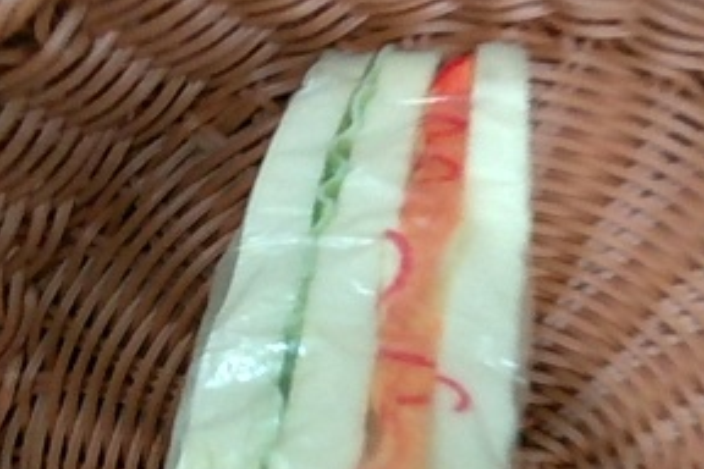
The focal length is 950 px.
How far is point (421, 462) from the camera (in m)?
0.135
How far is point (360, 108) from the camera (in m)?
0.187
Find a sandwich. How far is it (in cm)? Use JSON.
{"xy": [355, 460], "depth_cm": 13.3}
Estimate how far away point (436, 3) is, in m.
0.203
